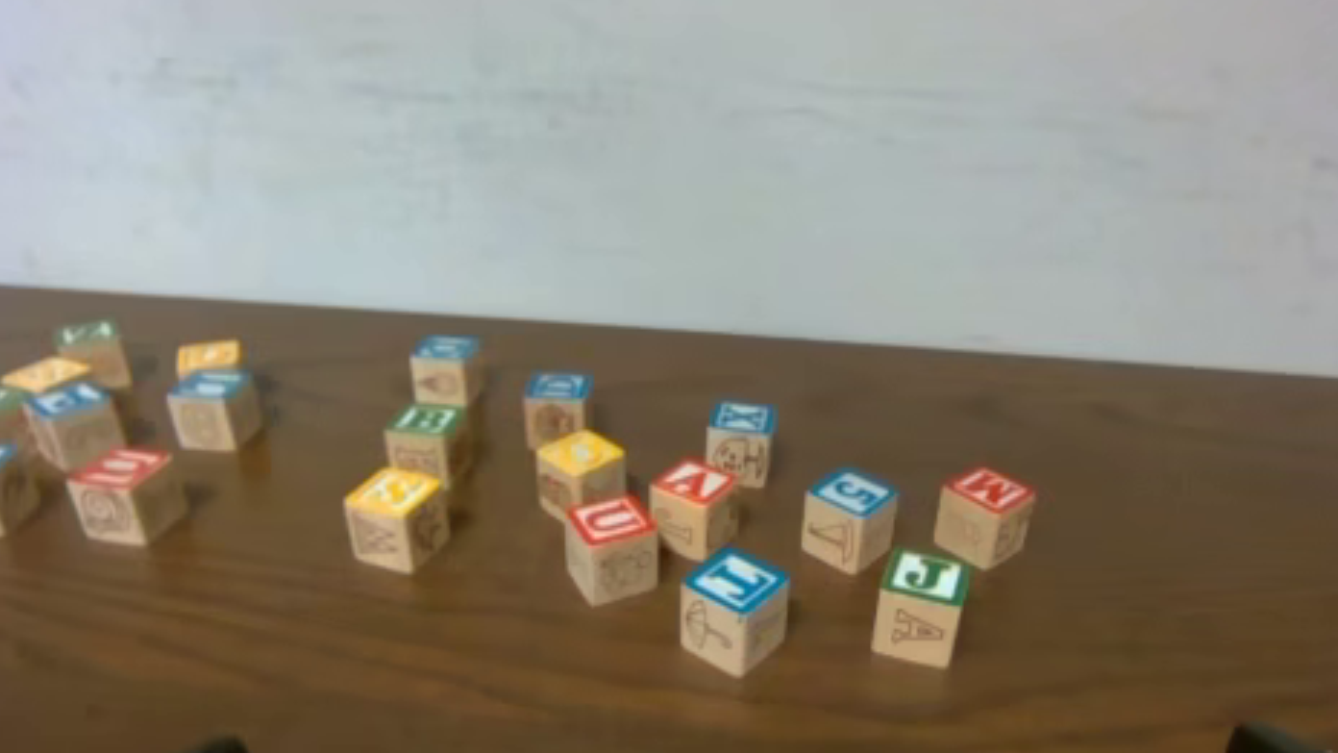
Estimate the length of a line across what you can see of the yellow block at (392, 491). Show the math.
True size: about 3.5 cm
Edge pixels: (353, 491), (436, 491)
Size in pixels = 436 - 353 = 83 px
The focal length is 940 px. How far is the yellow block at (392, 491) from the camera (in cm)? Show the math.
Distance = focal length * true size / size in pixels = 940 * 3.5 / 83 = 39.6 cm
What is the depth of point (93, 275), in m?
0.645
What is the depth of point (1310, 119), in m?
0.527
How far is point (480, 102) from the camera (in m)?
0.562
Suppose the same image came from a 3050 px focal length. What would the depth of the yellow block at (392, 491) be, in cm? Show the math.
Distance = focal length * true size / size in pixels = 3050 * 3.5 / 83 = 128.6 cm
